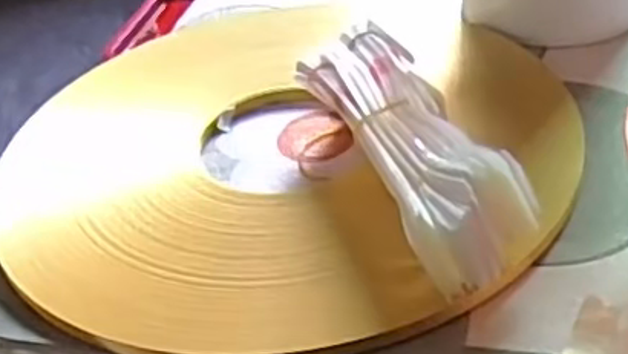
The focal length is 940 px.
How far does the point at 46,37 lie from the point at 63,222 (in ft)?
5.455

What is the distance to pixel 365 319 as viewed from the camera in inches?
19.12

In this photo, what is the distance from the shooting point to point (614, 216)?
1.788 ft

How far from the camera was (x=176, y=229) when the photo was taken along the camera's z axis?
1.860 ft

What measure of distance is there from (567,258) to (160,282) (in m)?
0.229

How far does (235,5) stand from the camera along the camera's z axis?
0.825 m

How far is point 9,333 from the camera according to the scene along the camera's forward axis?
0.536 meters

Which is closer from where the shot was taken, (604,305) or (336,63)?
(604,305)

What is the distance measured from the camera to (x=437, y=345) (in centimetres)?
48.4

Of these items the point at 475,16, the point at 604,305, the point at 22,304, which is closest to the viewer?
the point at 604,305

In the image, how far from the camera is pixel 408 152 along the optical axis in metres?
0.504

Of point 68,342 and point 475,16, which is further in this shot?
point 475,16

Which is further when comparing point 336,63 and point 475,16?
point 475,16

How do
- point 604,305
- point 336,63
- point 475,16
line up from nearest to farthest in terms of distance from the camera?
point 604,305
point 336,63
point 475,16

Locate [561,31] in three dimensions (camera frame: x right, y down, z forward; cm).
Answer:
(19.0, -11.2, 70.7)

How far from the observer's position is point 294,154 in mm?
636

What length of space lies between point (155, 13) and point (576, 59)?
69.3 cm

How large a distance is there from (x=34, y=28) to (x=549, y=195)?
1849mm

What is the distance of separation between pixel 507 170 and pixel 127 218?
0.782 ft

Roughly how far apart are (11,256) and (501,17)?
399 millimetres

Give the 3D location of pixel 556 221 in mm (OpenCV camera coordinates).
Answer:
(142, 26, 542)

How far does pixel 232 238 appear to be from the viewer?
0.551 m

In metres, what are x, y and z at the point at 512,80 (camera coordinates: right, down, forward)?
(0.138, -0.067, 0.642)
